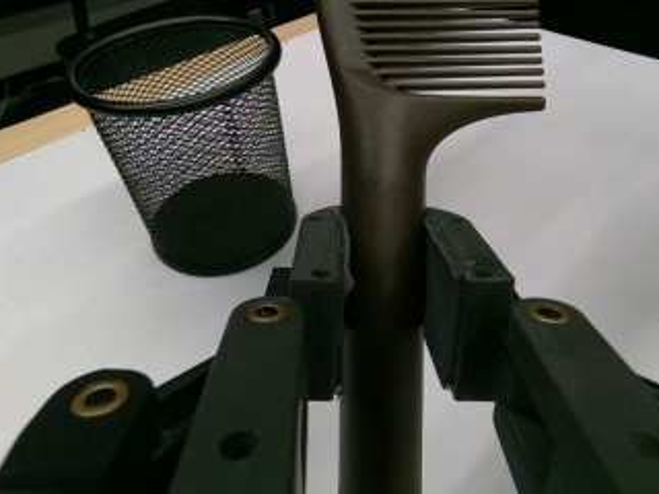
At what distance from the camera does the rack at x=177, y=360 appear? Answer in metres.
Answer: no rack in this image
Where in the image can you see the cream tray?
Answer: no cream tray in this image
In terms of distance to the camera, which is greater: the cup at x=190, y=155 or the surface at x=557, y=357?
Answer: the cup at x=190, y=155
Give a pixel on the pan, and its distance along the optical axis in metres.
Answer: pan not visible
